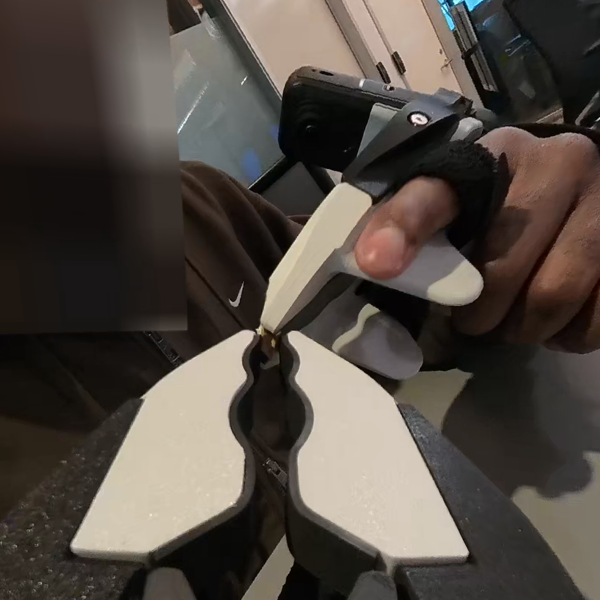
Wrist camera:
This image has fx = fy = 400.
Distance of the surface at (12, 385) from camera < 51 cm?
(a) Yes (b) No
(a) Yes

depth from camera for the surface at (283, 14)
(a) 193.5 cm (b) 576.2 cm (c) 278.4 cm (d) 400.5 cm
(c) 278.4 cm

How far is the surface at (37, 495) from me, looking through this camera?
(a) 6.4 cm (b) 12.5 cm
(a) 6.4 cm

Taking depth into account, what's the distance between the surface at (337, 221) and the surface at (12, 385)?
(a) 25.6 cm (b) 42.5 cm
(a) 25.6 cm

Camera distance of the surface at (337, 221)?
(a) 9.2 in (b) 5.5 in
(b) 5.5 in

